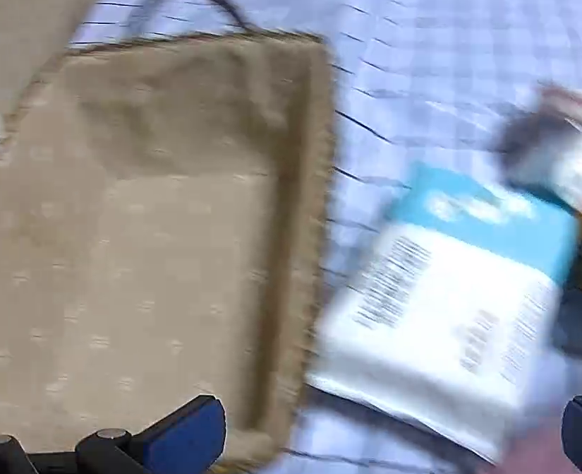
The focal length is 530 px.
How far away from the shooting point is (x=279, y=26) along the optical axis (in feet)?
1.425

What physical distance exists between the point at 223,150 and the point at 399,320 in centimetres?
16.2

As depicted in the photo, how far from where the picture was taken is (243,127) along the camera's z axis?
0.311 m

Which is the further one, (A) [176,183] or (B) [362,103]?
(B) [362,103]

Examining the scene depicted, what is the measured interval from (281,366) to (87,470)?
0.322ft

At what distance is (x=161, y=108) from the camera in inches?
12.10

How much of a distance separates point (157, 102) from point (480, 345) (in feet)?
0.740

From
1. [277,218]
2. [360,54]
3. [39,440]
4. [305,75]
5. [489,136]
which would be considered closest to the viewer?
[39,440]

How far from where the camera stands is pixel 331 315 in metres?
0.233

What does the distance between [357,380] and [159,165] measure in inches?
7.62

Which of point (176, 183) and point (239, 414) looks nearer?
point (239, 414)

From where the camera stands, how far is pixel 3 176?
0.837 feet

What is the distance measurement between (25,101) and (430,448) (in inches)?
11.36

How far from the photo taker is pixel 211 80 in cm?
29.3

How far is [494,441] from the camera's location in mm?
195

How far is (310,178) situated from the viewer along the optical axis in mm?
221

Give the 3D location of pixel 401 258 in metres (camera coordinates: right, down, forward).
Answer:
(0.052, 0.010, 0.245)

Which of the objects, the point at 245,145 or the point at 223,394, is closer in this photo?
the point at 223,394

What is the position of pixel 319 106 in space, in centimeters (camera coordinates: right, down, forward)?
(1.2, -6.1, 24.4)

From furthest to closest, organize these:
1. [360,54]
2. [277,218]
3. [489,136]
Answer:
[360,54] → [489,136] → [277,218]

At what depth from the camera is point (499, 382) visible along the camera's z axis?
0.646 ft

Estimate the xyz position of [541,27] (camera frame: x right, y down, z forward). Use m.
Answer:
(0.215, -0.194, 0.410)

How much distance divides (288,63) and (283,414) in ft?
0.615
